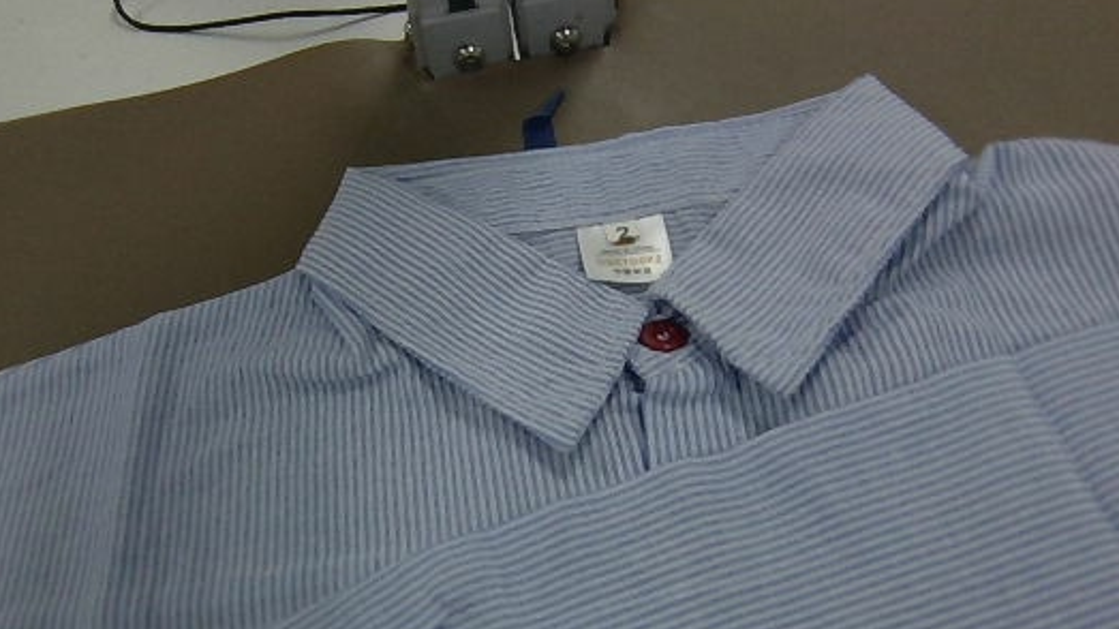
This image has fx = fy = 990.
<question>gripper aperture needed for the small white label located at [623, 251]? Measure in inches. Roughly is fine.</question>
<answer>1 inch</answer>
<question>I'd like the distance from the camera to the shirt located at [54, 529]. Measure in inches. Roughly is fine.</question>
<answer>10 inches</answer>
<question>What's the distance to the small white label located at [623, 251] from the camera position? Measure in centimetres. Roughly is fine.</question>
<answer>29 centimetres</answer>
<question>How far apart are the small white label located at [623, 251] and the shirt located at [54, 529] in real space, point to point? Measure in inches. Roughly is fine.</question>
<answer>7 inches</answer>
